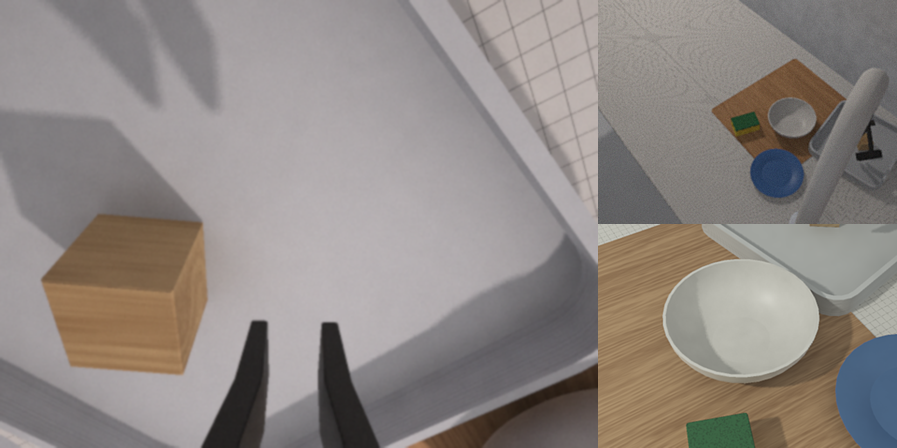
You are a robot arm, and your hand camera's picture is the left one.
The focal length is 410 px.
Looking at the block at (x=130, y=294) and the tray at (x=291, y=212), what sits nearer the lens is the block.
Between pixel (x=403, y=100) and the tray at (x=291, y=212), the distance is 5.9 centimetres.
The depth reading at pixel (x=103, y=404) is 23.5 centimetres.
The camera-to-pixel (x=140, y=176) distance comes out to 15.6 centimetres.
